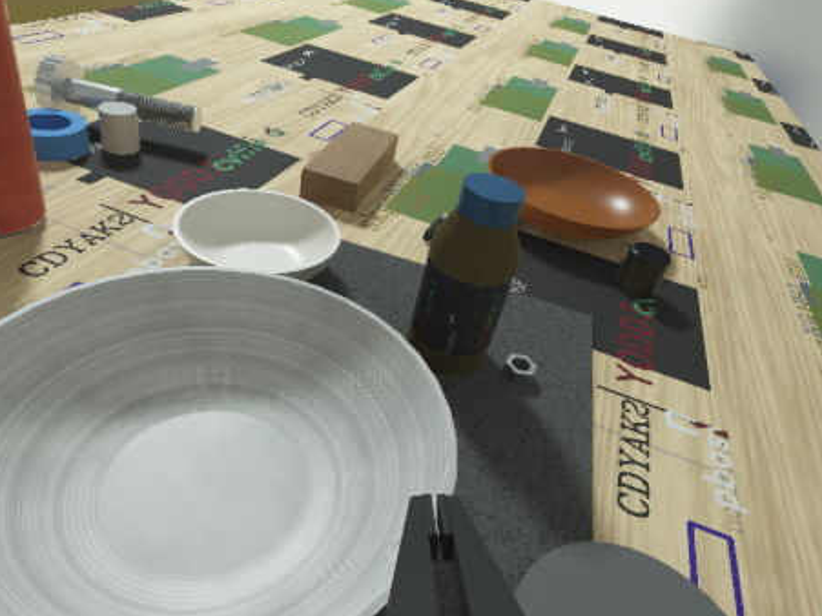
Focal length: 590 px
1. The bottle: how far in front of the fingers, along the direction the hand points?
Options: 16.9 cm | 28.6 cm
16.9 cm
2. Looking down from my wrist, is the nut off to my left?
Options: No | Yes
No
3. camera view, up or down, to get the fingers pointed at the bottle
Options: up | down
up
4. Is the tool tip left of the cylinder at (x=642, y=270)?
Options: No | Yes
Yes
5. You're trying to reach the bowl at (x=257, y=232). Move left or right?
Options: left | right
left
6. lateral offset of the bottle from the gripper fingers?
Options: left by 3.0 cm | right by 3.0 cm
right by 3.0 cm
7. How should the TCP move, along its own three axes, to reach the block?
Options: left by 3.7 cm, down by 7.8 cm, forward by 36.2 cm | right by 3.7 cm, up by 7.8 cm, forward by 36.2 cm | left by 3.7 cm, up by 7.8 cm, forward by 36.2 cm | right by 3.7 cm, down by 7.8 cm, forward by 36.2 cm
left by 3.7 cm, up by 7.8 cm, forward by 36.2 cm
